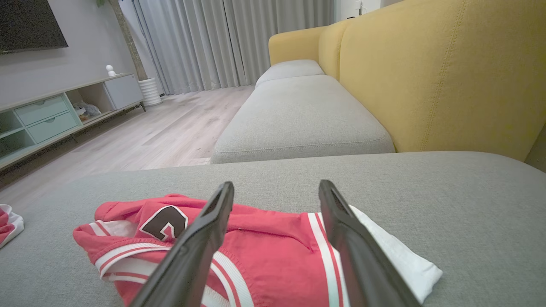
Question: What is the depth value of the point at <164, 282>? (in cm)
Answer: 5.8 centimeters

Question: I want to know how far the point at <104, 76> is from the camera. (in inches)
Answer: 101.0 inches

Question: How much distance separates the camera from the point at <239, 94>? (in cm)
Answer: 301.1 centimeters

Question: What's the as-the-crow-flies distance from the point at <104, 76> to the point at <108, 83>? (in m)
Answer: 0.475 meters

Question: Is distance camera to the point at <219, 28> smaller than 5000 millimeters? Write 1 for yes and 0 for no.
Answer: 1

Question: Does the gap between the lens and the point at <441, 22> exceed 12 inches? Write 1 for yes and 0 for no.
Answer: 1

